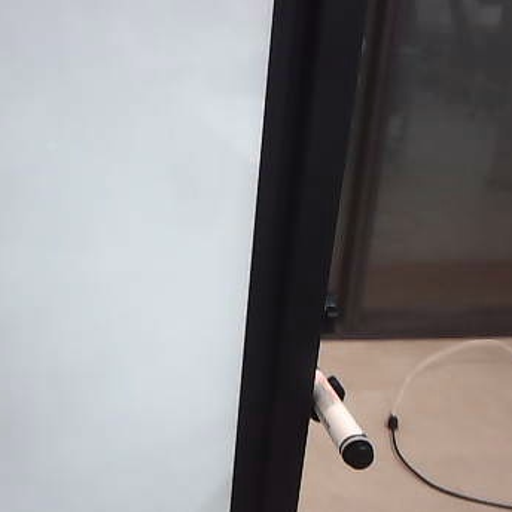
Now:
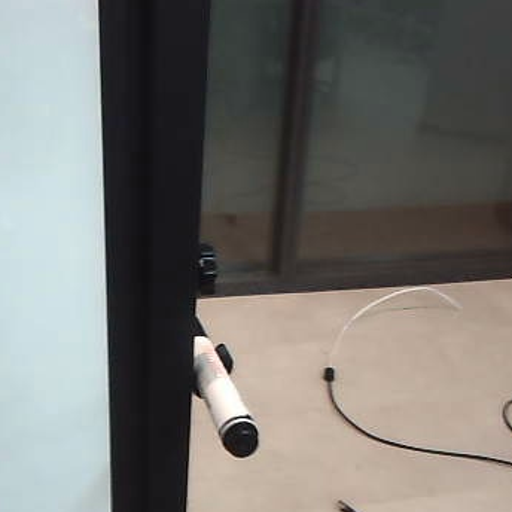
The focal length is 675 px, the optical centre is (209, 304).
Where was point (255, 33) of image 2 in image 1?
hidden
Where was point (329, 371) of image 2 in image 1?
[393, 419]
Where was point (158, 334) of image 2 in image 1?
[285, 365]
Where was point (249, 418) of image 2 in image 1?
[365, 437]
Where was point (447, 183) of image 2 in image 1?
out of view
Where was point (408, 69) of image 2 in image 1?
[478, 126]
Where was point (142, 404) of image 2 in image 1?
[265, 424]
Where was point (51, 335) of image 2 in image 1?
[197, 362]
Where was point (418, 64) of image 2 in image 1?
[489, 122]
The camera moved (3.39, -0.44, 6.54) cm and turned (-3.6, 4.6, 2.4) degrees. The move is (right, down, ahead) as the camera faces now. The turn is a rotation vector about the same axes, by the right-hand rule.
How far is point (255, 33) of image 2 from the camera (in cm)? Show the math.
Same point in image 1: hidden, so can't triangulate
Depth by eye ≈ 176.7 cm
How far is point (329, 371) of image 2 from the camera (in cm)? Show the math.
Same point in image 1: (393, 419)
Lens distortion: small
With the camera's turn undone = (393, 419) rotated by (3.6, -4.6, -2.4) degrees = (338, 368)
Disparity in x = 338 - 329 = 9 px, too small to triangulate
Depth by eye ≈ 176.3 cm
